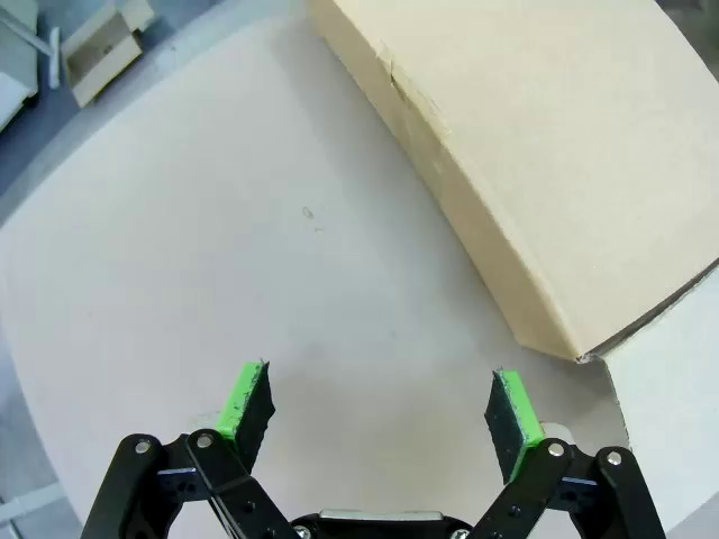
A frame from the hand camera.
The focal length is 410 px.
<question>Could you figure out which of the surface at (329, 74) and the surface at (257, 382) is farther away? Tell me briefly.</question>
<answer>I think the surface at (329, 74).</answer>
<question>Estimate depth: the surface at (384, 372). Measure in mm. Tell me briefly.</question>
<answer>I'd estimate 240 millimetres.</answer>
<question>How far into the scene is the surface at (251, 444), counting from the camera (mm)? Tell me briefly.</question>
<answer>It's roughly 112 millimetres from the lens.</answer>
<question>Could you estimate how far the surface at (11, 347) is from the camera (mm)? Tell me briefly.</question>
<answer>The surface at (11, 347) sits about 282 millimetres away.</answer>
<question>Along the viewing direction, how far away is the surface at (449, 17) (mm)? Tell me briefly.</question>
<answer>Maybe 145 millimetres.</answer>
